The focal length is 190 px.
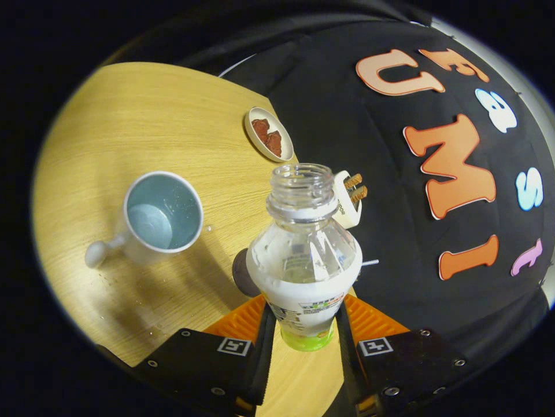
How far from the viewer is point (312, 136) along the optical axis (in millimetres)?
638

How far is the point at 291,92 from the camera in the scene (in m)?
0.652

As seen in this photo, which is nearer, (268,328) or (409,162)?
(268,328)

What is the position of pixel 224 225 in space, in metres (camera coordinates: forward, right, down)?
(0.323, -0.094, 0.033)

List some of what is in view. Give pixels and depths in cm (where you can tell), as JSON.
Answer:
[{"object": "uncapped clear bottle", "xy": [304, 255]}, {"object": "dark round coaster", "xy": [241, 273], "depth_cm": 29.7}, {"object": "wooden table", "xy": [124, 133]}, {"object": "small beige dish", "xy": [268, 135], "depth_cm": 55.3}, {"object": "white mug", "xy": [160, 214], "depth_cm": 22.0}]

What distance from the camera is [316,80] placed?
58.3 centimetres

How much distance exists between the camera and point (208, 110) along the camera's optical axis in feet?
1.326

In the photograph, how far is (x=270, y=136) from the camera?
549 mm

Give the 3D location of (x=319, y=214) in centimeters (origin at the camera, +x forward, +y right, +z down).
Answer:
(7.6, 1.7, 0.3)

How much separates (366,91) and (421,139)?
10.97 inches

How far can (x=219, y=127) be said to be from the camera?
418mm

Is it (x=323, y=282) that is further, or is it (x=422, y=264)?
(x=422, y=264)

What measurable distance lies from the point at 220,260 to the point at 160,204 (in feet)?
0.446

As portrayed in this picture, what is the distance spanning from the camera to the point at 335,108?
570 millimetres

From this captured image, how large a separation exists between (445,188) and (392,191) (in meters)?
0.186

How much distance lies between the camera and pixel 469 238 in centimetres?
38.5

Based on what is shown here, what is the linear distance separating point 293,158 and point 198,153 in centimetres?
40.0

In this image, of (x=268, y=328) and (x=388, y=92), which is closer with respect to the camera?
(x=268, y=328)
